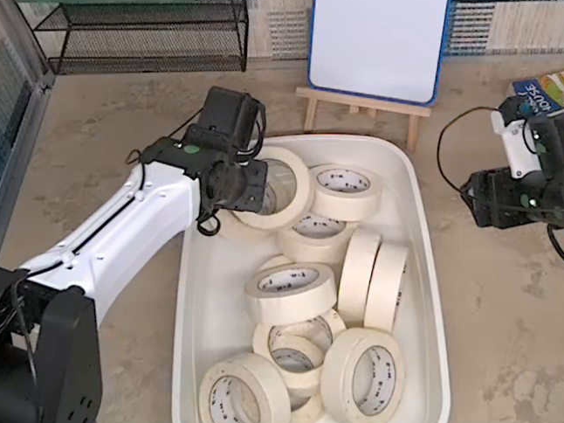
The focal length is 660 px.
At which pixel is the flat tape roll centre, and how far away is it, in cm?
(301, 290), 82.0 cm
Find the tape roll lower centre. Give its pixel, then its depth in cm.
(299, 347), 85.5 cm
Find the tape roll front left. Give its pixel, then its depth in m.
(246, 397), 0.757 m
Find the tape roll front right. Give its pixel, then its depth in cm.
(365, 370), 85.8 cm
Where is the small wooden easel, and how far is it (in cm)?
(414, 112), 105.8 cm
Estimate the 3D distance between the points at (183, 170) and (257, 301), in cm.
25.7
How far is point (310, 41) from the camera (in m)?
1.070
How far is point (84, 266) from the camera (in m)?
0.500
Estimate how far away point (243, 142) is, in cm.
73.8
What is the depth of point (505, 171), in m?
0.765
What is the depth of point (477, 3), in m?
1.193
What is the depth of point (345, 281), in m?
0.844
